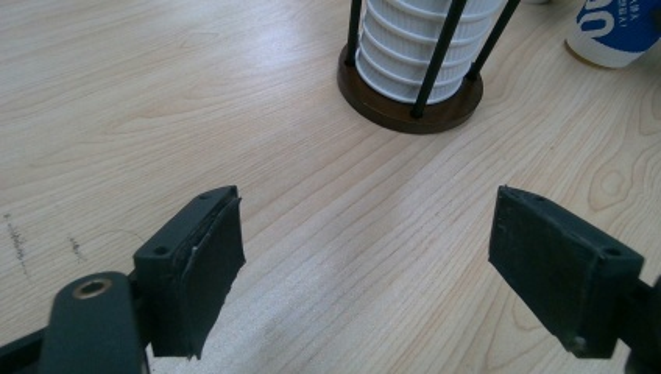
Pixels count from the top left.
(1) Would you say the blue-printed cup sits under 6 inches away from the camera? Not visible? Then just say "skip".
Solution: no
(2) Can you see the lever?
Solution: no
(3) between the surface at column 381, row 89 and the surface at column 368, row 357 which is further from camera
Solution: surface at column 381, row 89
